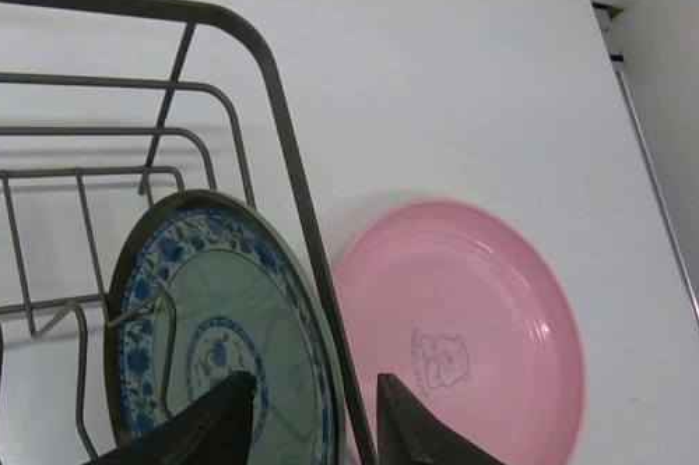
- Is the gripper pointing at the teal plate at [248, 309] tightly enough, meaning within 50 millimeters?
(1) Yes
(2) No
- (1)
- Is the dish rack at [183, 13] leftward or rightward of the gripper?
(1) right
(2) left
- (2)
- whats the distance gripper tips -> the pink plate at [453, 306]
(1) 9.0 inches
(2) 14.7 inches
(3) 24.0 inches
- (1)
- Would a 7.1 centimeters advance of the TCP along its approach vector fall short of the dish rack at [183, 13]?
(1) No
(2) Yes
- (2)
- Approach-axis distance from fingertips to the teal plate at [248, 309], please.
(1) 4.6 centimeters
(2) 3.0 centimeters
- (1)
